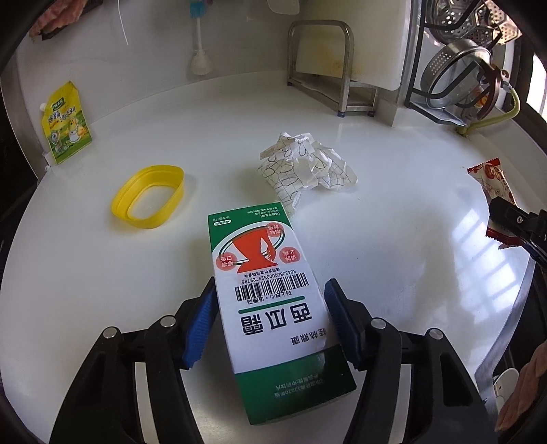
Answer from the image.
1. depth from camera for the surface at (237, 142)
24.0 cm
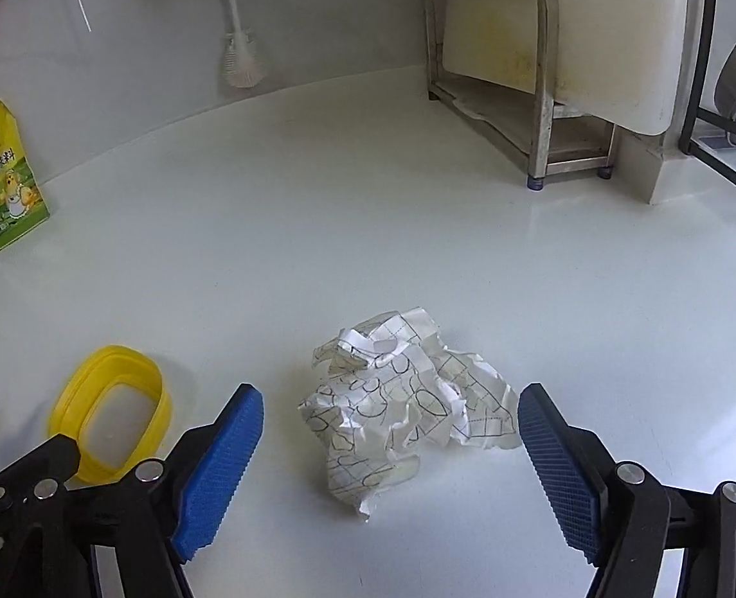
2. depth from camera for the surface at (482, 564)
11.3 cm
